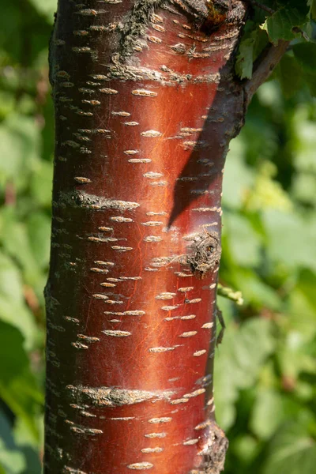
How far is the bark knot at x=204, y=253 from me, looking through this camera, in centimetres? 56.5
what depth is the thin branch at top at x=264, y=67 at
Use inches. 22.8
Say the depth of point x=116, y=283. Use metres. 0.552
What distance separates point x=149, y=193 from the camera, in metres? 0.546
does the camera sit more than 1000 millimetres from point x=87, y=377 Nope
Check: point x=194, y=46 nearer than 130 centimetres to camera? Yep
